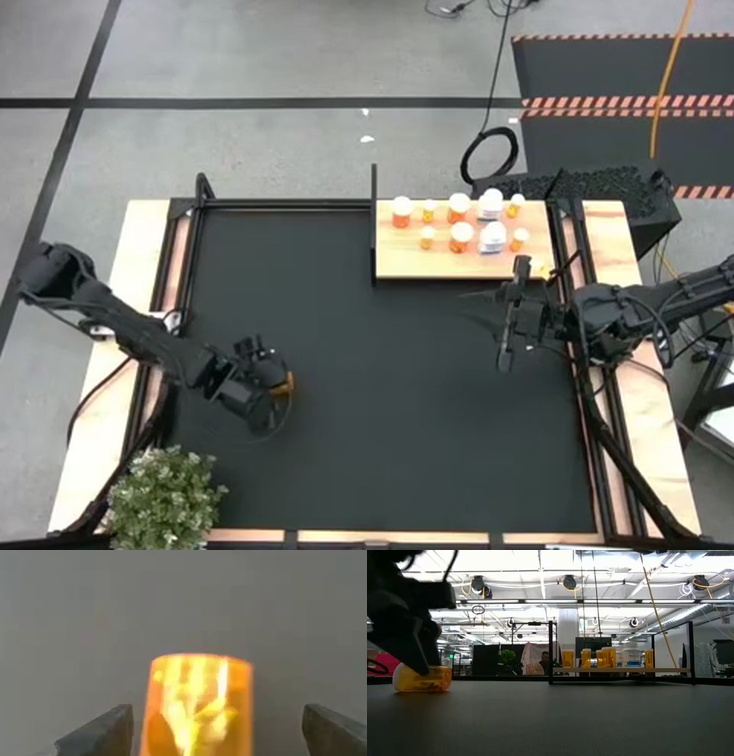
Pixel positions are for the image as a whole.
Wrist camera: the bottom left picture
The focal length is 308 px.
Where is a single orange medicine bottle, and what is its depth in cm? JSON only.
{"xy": [192, 742], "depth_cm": 9.3}
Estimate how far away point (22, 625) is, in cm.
15.7
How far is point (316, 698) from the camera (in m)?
0.143
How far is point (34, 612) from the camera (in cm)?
15.8
